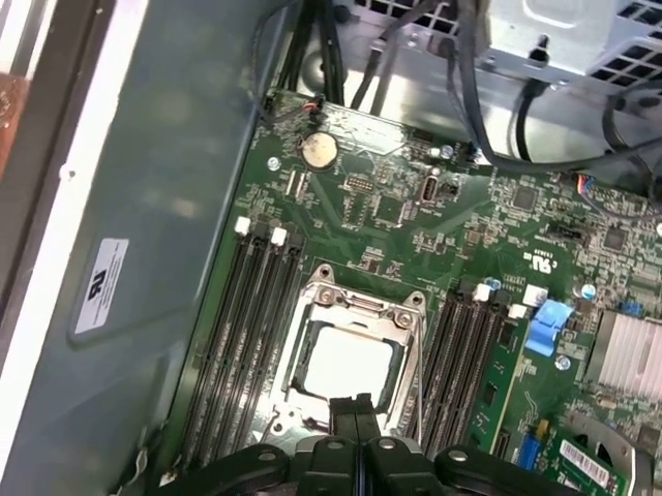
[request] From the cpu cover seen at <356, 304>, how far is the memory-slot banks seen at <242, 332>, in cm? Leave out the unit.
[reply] 6.7
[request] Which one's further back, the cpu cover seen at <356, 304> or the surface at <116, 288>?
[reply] cpu cover seen at <356, 304>
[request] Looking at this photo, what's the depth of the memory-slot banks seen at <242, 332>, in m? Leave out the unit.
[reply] 0.236
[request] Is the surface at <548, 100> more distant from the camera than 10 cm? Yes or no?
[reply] Yes
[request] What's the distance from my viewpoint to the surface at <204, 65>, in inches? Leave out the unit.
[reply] 6.0
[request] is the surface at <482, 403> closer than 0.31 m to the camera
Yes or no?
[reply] Yes
